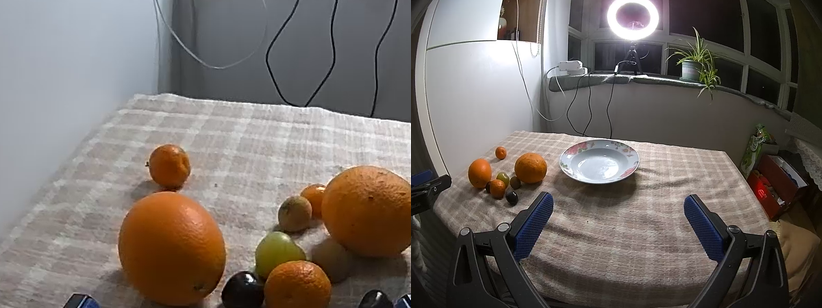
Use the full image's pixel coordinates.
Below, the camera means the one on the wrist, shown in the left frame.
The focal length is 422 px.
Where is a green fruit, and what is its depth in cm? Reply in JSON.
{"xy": [277, 252], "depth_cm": 26.8}
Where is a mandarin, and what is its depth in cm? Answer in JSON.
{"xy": [298, 292], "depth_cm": 23.5}
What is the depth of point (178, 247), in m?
0.23
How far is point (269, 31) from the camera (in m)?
0.72
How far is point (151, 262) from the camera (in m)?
0.23
